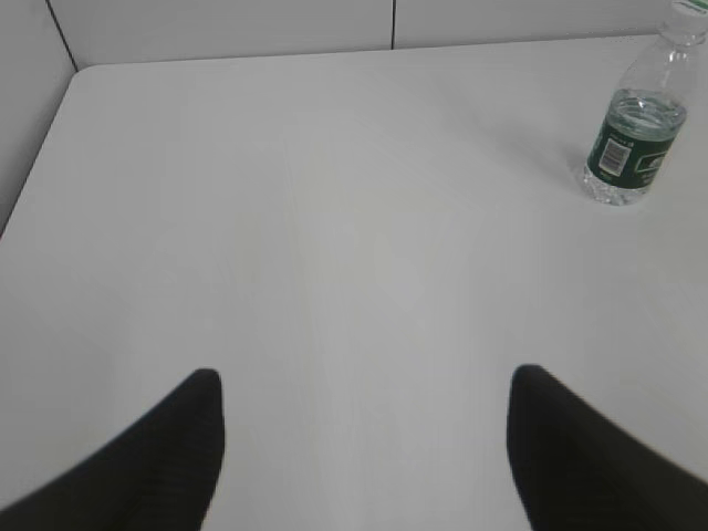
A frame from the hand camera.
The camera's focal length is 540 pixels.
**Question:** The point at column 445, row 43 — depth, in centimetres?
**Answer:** Estimated at 71.4 cm.

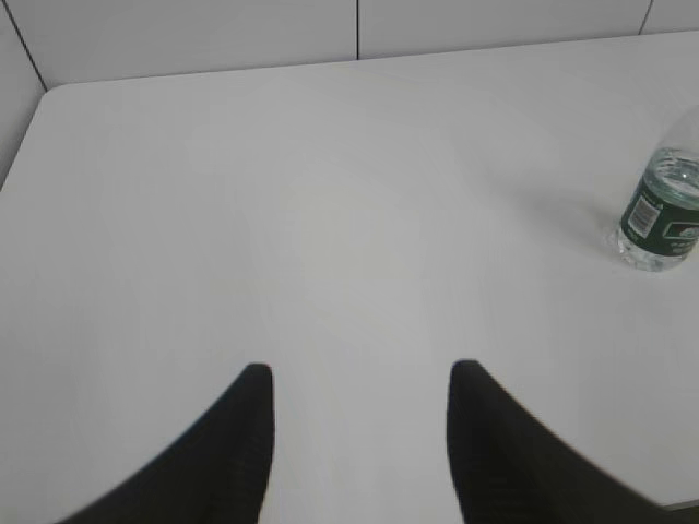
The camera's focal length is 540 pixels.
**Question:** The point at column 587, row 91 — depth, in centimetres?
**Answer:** Estimated at 64.7 cm.

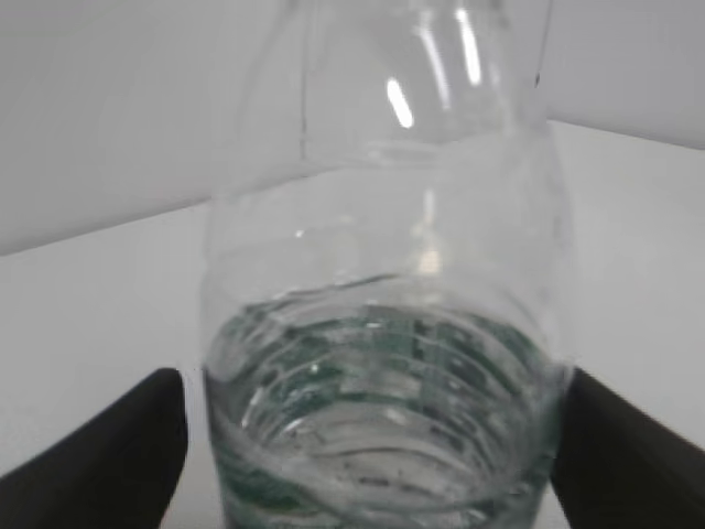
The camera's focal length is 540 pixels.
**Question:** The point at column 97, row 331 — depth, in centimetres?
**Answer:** Estimated at 25.3 cm.

